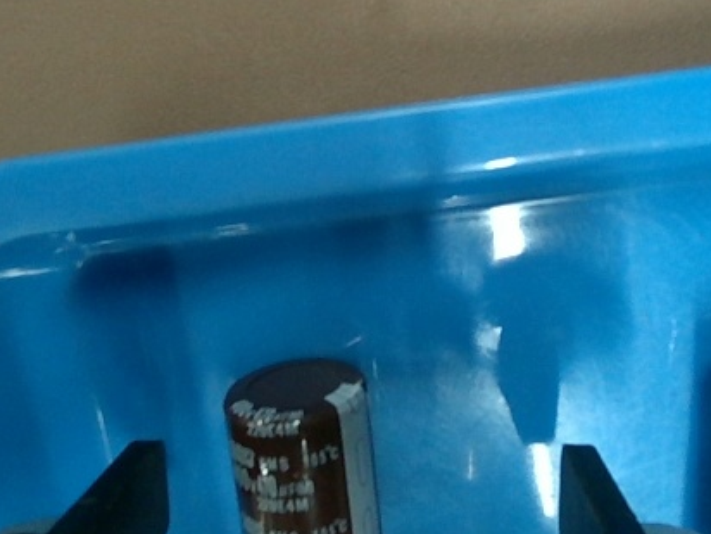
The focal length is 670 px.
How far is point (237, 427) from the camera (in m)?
0.13
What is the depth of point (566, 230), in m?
0.15
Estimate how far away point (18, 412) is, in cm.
13.7
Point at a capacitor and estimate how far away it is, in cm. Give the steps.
Pixel: (299, 413)
Edge pixels: (238, 499), (373, 481)
Size in pixels = sqrt((373 - 238)^2 + (499 - 481)^2) = 136 px
Real size: about 2.7 cm
Depth = focal length * real size / size in pixels = 670 * 2.7 / 136 = 13.3 cm
